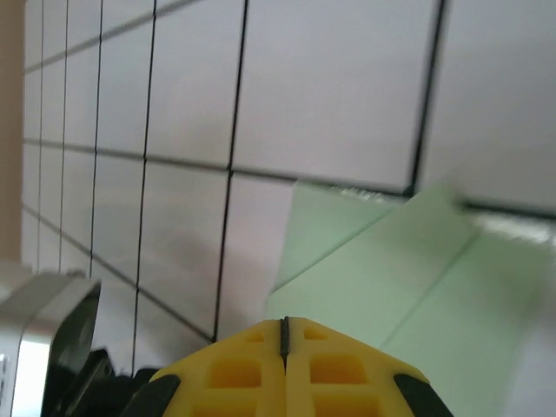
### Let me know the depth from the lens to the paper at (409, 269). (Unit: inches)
Approx. 4.7 inches.

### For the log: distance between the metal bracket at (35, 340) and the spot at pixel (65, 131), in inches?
Approx. 13.2 inches.

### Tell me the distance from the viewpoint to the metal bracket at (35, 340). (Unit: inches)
Approx. 4.6 inches.

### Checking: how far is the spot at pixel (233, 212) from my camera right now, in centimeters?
Approx. 18.5 centimeters.

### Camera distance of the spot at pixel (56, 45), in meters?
Approx. 0.397 meters.

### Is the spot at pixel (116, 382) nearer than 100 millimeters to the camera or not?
No.

